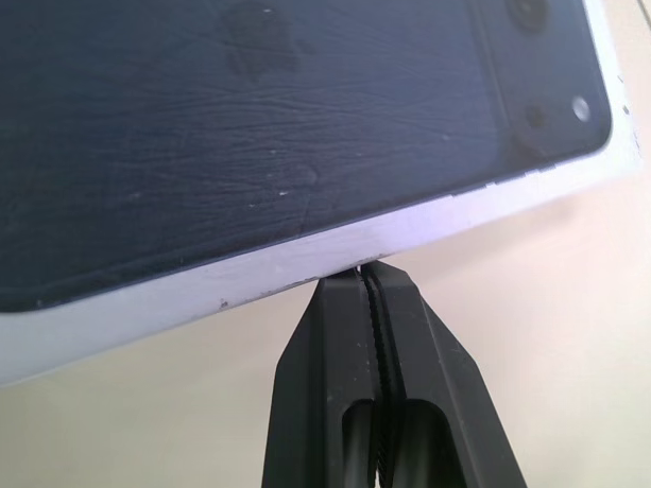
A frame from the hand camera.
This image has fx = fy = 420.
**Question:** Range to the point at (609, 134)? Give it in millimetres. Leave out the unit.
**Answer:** 125

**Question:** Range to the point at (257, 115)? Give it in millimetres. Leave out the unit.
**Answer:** 84

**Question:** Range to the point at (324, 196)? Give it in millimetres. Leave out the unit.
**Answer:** 88

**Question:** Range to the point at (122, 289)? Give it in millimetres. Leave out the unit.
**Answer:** 73

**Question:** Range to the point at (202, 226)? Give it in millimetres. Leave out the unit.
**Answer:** 78

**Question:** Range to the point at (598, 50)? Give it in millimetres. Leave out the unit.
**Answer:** 124

